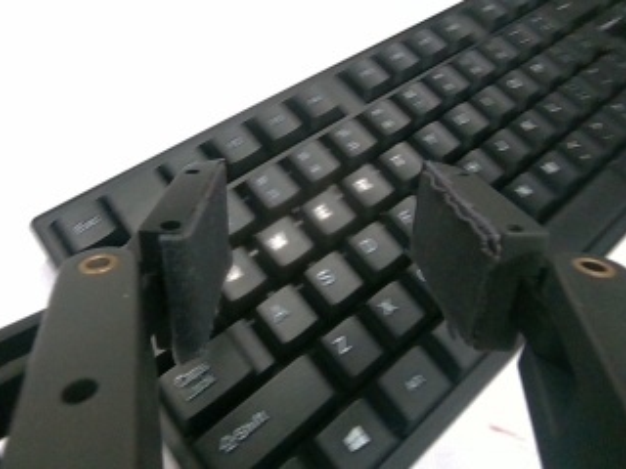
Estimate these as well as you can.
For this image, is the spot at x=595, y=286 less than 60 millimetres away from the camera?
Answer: No
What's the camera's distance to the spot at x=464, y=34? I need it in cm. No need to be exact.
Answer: Around 20 centimetres
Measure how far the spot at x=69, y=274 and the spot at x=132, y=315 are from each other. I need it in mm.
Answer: Around 19 millimetres
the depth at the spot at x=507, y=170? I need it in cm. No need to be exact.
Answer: Around 17 centimetres
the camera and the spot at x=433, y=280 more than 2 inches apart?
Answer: Yes
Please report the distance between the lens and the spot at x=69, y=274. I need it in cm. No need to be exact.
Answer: Around 7 centimetres
